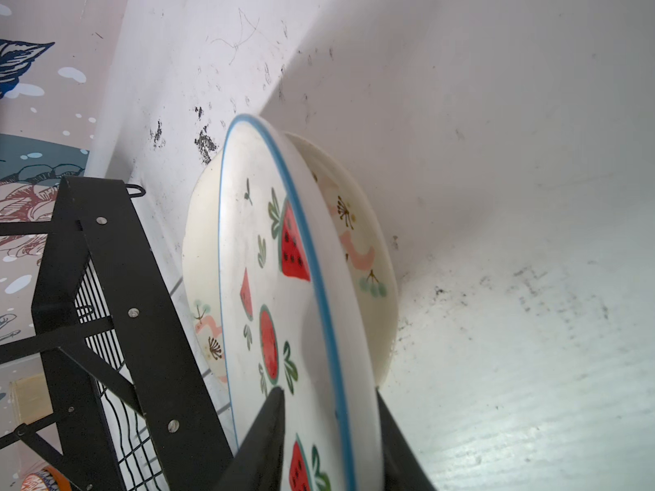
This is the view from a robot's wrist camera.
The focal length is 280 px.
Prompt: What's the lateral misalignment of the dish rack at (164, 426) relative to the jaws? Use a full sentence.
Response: I need to move sideways to line up with the dish rack at (164, 426), and the move is 11.9 centimeters left.

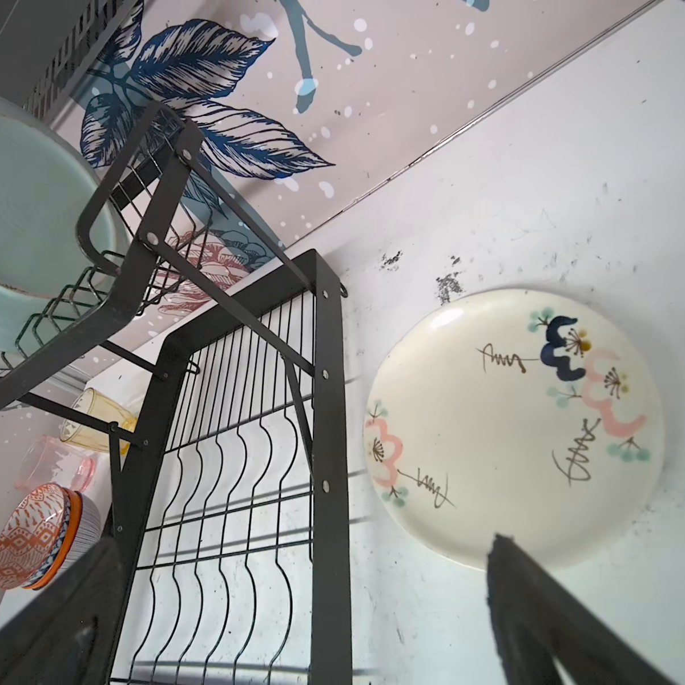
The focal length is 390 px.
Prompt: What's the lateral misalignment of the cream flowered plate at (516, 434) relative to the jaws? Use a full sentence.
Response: I need to move sideways to line up with the cream flowered plate at (516, 434), and the move is 15.5 centimeters right.

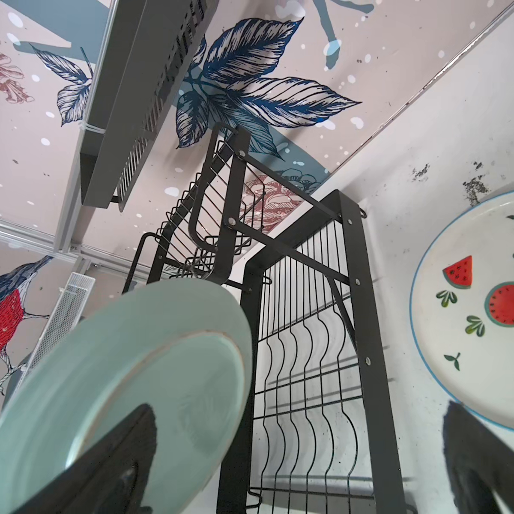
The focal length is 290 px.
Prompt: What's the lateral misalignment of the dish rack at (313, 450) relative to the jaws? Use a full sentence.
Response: I need to move sideways to line up with the dish rack at (313, 450), and the move is 2.2 centimeters right.

